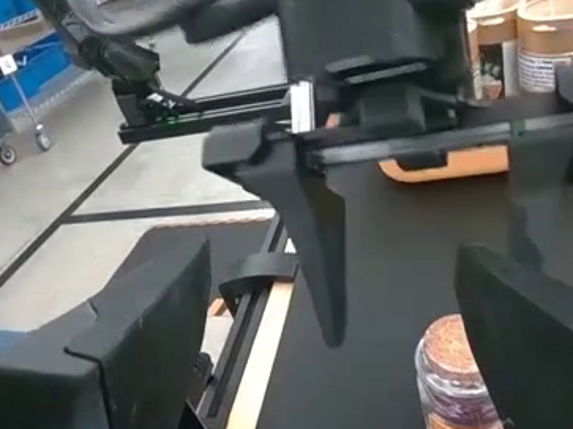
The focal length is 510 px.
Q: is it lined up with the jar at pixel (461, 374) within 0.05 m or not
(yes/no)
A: No
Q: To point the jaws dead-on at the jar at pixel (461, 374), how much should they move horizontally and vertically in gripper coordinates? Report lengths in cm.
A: 5.7 cm right, 8.9 cm down
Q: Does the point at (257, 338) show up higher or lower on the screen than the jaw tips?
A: Lower
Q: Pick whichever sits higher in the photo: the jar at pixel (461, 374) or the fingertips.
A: The fingertips
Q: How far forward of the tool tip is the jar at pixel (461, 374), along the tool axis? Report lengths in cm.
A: 6.2 cm
